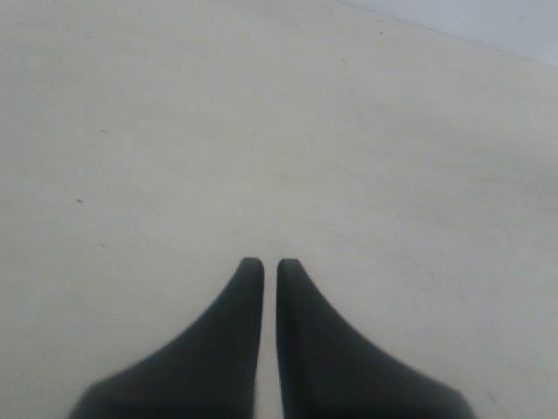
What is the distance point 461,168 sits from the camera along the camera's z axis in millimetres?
401

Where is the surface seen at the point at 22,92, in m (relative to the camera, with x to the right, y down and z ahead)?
(-0.205, -0.078, 0.349)

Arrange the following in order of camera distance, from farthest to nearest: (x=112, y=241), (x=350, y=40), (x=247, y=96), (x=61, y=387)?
(x=350, y=40)
(x=247, y=96)
(x=112, y=241)
(x=61, y=387)

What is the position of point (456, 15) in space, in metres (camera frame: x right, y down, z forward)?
(0.224, -0.218, 0.541)

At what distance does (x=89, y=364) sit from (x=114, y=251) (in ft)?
0.23

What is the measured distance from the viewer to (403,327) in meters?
0.28

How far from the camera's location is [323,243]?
0.31m

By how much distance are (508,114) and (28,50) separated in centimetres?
48.6

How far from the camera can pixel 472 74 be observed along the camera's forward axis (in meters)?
0.52

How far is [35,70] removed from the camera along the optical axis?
1.214 feet

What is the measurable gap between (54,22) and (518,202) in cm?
46.5

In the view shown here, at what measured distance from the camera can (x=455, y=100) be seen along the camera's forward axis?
47.3cm

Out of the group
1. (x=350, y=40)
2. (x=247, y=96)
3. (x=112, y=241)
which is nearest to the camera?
(x=112, y=241)

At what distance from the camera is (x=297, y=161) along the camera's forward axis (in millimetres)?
362

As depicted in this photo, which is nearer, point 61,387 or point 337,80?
point 61,387

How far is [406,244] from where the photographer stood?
1.075ft

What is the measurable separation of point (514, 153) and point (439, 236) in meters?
0.16

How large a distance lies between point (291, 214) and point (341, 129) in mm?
119

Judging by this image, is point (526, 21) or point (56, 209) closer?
point (56, 209)

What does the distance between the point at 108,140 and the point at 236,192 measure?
0.355 feet

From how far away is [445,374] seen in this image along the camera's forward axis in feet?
0.88

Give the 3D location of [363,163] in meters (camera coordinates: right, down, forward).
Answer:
(0.076, -0.023, 0.377)

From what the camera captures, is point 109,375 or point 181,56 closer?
point 109,375
